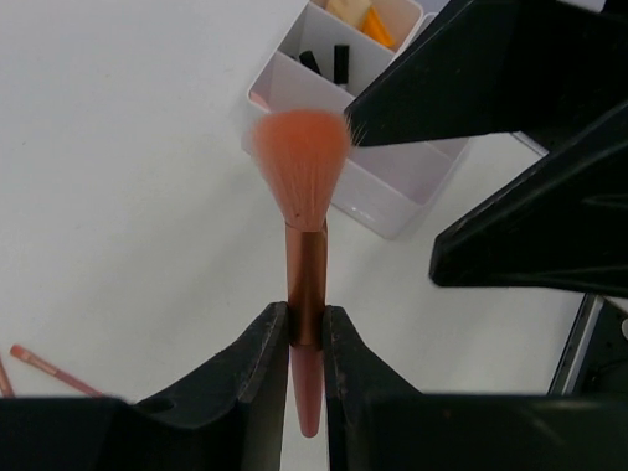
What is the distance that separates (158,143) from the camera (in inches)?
18.42

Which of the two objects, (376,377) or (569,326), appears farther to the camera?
(569,326)

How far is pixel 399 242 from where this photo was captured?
0.482 m

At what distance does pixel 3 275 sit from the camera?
37.7 cm

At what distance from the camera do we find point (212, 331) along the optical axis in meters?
0.397

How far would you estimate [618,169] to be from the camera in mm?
97

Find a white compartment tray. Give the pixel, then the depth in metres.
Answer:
(349, 210), 0.475 metres

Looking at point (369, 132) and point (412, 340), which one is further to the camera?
point (412, 340)

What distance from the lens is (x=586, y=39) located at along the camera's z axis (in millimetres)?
162

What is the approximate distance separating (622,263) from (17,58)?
0.535 m

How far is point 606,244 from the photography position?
11.0 centimetres

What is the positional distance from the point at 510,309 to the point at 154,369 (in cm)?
34.0

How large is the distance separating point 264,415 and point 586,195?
0.260ft

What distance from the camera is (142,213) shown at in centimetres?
43.0

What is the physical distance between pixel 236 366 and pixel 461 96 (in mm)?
130

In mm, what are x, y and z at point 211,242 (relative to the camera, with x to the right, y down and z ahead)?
(-91, 6, 433)

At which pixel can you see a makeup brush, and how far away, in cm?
[302, 210], 11.0 cm

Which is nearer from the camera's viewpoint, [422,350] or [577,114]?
[577,114]

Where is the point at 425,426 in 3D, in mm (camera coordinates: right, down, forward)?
(8, 13, 32)
